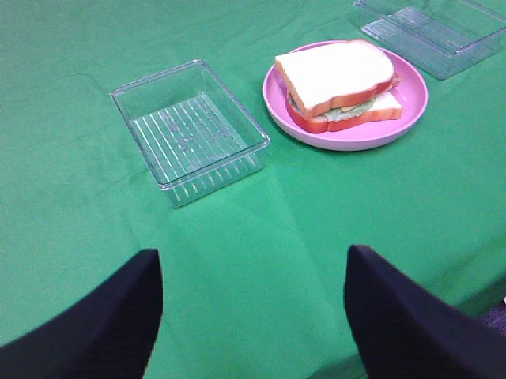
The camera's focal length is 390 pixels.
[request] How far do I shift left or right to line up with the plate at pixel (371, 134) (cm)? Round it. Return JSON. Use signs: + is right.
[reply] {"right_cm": 16}
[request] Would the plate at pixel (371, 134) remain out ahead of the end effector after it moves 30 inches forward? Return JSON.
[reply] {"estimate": false}
